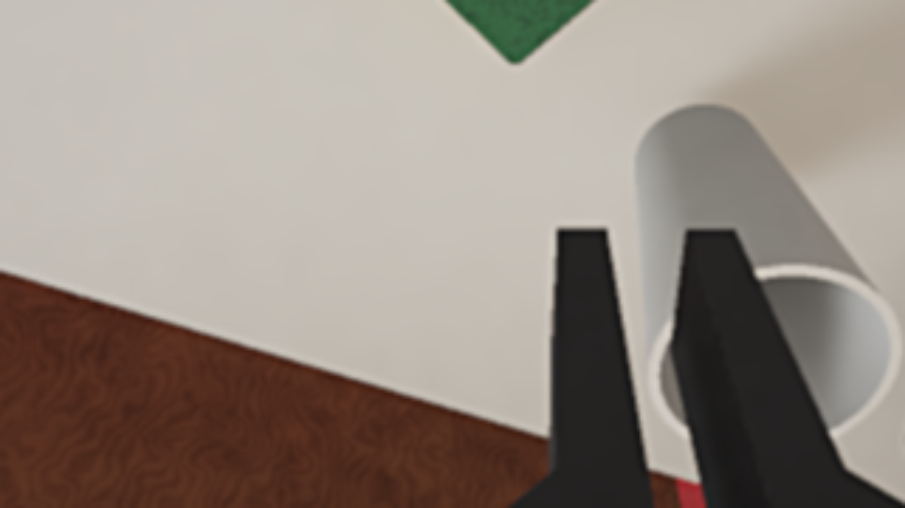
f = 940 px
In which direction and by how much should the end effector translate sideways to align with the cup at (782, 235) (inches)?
right: 2.2
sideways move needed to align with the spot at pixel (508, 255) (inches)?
left: 0.7
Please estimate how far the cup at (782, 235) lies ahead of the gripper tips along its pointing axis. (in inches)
4.1
